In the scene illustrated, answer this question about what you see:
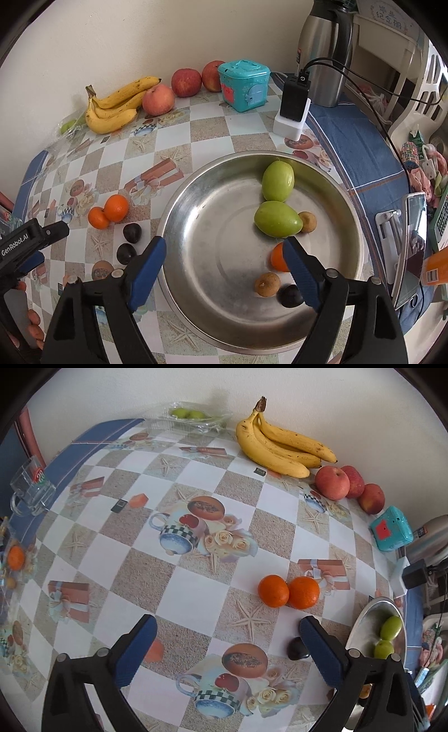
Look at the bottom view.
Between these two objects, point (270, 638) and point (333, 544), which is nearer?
point (270, 638)

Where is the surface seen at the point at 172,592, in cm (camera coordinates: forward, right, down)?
(18.1, -6.0, 3.0)

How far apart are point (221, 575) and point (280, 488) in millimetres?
183

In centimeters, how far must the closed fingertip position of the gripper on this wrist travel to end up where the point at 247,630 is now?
6.5

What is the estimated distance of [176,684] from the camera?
14.4 cm

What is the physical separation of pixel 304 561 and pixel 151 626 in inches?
7.98

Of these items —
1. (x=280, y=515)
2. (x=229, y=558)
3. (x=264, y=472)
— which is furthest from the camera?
(x=264, y=472)

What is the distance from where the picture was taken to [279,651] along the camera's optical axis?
175 mm

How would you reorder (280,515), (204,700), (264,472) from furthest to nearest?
(264,472) > (280,515) > (204,700)

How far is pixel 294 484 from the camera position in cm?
27.7

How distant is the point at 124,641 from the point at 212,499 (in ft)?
0.692

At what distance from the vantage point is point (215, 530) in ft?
0.710

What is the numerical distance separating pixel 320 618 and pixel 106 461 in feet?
1.494

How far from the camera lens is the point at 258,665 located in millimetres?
166

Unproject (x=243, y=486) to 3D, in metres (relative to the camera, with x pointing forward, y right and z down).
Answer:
(0.249, 0.026, -0.122)

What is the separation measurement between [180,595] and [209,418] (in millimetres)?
389

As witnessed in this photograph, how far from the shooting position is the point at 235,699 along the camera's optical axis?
147 mm

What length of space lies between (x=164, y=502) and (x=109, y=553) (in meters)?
0.104

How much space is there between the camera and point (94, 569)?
6.76 inches

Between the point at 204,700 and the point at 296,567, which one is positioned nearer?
the point at 204,700

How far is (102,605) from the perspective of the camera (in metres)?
0.160

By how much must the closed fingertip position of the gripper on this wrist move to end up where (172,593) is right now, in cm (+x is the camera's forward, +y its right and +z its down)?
(5.0, -5.9, -0.4)

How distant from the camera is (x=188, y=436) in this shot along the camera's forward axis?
29.6 centimetres

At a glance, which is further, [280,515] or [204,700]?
[280,515]

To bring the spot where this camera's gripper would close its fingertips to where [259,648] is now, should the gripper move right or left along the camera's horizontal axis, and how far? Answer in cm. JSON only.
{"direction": "right", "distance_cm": 3.6}

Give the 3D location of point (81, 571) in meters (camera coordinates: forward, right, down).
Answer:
(0.167, -0.190, 0.008)

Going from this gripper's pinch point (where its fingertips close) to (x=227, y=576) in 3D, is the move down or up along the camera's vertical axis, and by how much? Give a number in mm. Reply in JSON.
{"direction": "up", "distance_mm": 23}
